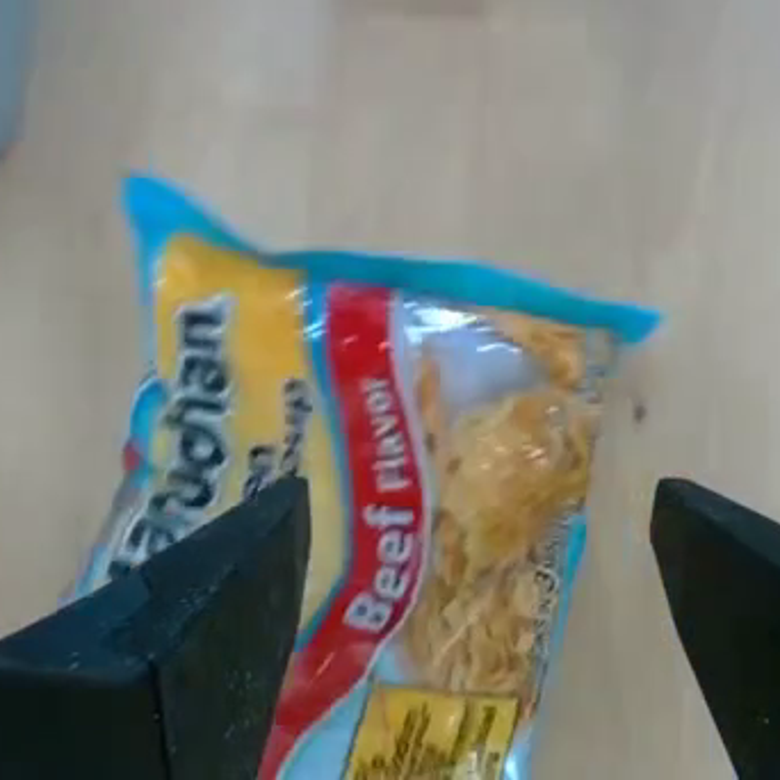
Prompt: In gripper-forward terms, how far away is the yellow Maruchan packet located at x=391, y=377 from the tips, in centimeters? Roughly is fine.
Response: 5 cm in the pointing direction.

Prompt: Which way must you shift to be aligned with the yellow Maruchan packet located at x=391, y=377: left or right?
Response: Left, judging by the image.

